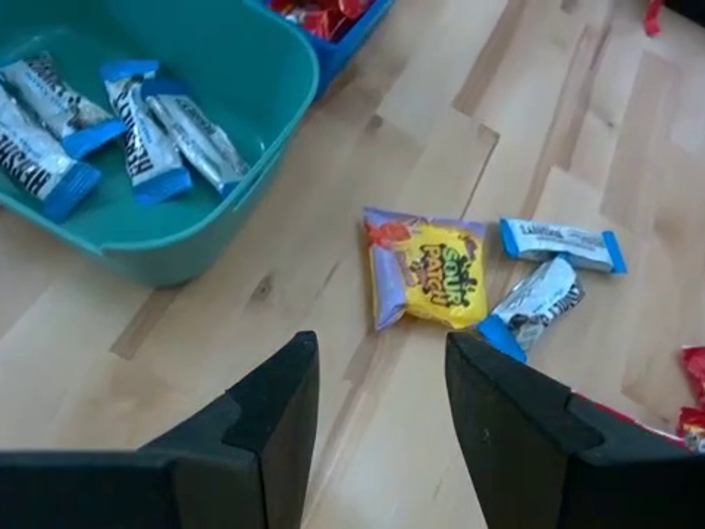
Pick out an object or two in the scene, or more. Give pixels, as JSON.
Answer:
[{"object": "teal bin", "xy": [263, 132]}]

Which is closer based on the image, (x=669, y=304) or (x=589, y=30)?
(x=669, y=304)

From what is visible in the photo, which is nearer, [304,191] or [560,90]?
[304,191]

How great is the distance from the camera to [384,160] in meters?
0.318

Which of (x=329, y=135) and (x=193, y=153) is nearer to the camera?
(x=193, y=153)

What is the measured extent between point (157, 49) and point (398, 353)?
22.8cm

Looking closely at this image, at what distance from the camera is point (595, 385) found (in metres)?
0.285

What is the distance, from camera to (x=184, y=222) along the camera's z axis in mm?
262

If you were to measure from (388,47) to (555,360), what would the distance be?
0.835 feet

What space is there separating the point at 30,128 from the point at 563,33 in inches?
16.63

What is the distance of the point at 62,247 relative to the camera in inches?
9.56

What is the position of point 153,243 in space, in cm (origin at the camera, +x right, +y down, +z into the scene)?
(-7.3, -0.8, 17.3)

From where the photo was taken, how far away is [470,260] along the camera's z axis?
0.941 ft

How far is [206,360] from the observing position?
9.35 inches

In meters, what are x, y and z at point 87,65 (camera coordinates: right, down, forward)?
(-0.163, -0.122, 0.286)

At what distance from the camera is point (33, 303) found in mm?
228

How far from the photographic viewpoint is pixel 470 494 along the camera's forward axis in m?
0.241

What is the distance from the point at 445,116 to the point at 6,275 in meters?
0.290
